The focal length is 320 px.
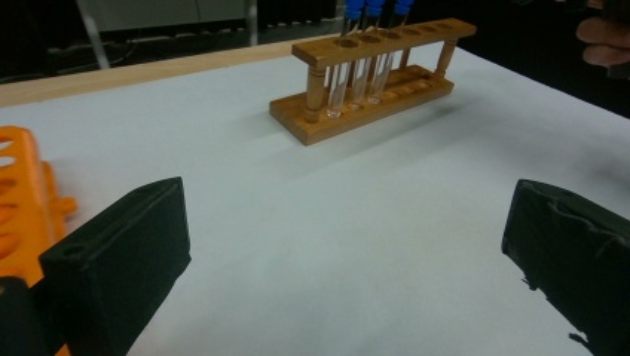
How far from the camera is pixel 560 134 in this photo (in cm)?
37.8

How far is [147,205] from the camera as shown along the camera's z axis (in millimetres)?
71

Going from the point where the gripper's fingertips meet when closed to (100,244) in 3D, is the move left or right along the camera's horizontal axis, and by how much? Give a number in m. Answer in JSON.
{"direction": "left", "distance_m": 0.048}

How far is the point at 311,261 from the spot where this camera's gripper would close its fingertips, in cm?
11.3

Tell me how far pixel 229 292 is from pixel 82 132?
8.55 inches

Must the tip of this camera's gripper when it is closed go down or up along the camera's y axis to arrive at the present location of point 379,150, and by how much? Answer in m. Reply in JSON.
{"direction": "up", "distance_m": 0.035}

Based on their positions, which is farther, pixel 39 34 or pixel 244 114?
pixel 39 34

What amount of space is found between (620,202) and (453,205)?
0.17 meters

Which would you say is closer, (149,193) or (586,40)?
(149,193)

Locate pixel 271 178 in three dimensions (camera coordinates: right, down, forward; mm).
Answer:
(-37, 0, 271)

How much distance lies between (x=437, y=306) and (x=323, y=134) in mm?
181

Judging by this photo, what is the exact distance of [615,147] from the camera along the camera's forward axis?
36.8cm

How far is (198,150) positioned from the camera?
289mm

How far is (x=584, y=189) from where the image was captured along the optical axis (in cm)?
30.5

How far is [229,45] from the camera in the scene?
2.02m

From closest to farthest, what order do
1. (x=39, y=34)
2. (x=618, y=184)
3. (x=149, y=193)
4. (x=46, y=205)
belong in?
1. (x=149, y=193)
2. (x=46, y=205)
3. (x=618, y=184)
4. (x=39, y=34)

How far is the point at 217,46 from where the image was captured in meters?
1.99

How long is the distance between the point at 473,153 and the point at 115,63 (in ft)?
6.24

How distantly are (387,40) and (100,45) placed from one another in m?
1.55

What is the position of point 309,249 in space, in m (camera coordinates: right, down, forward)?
(-0.004, 0.049, 0.222)

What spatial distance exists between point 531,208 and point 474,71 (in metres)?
0.49

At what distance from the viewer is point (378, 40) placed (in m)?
0.31

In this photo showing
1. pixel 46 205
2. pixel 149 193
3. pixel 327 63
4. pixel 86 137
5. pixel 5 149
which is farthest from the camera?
pixel 86 137

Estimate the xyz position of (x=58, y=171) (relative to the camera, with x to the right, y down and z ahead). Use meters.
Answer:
(-0.201, -0.006, 0.251)

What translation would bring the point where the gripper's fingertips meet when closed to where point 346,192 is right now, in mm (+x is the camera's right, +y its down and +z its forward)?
(17, 4, 155)

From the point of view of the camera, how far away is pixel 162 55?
5.955 feet

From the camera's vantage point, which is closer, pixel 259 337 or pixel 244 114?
pixel 259 337
